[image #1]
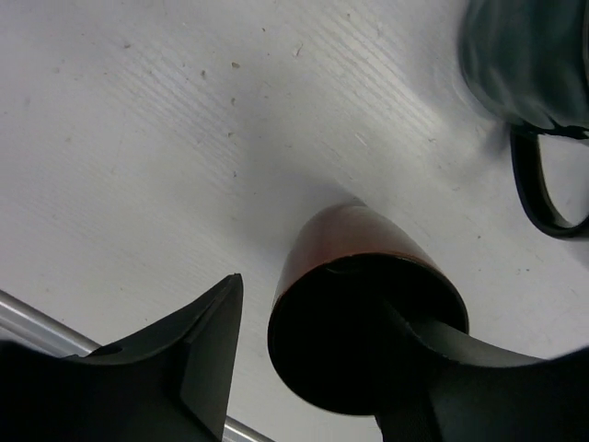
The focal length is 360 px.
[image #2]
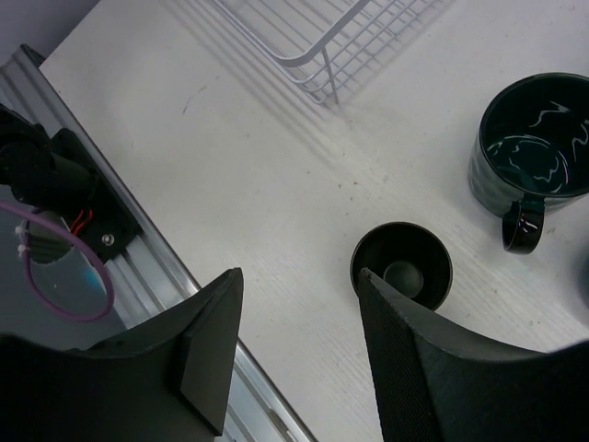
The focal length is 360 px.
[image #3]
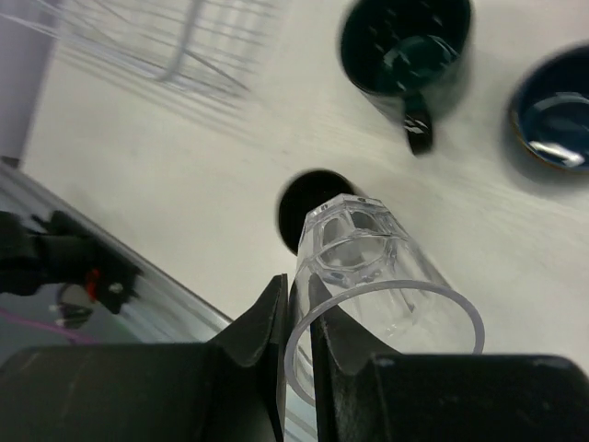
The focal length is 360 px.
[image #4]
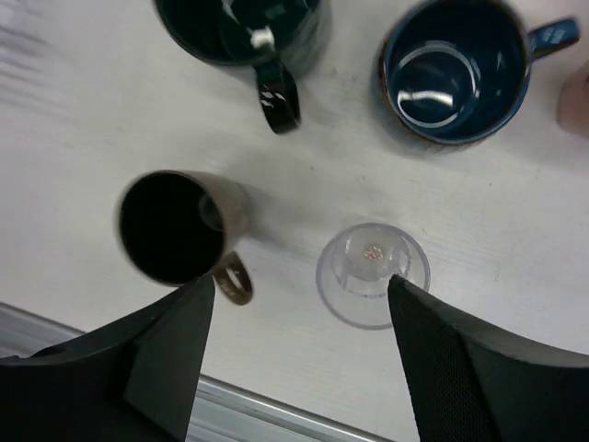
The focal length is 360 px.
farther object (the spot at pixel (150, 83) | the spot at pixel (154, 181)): spot at pixel (150, 83)
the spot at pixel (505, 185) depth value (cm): 25.2
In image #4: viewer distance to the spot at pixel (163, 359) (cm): 9.5
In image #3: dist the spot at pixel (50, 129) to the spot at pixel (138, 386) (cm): 68.6
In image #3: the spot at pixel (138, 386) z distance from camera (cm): 3.1
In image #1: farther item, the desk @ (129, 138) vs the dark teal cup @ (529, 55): desk
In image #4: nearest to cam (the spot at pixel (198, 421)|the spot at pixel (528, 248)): spot at pixel (528, 248)
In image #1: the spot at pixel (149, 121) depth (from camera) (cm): 17.5
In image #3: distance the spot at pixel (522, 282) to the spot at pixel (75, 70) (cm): 64.7
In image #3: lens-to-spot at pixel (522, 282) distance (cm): 27.4
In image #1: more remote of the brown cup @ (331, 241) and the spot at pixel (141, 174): spot at pixel (141, 174)
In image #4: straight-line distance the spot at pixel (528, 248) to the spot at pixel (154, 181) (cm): 25.7
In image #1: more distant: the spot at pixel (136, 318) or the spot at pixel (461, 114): spot at pixel (136, 318)
